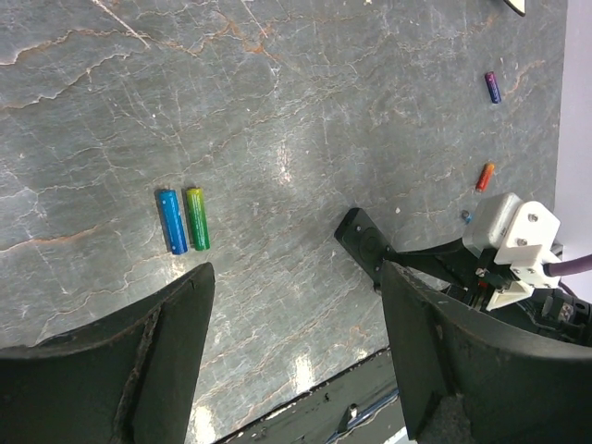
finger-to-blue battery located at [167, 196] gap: 12 centimetres
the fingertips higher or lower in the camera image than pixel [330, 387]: higher
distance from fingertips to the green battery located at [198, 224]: 12 centimetres
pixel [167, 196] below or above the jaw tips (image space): above
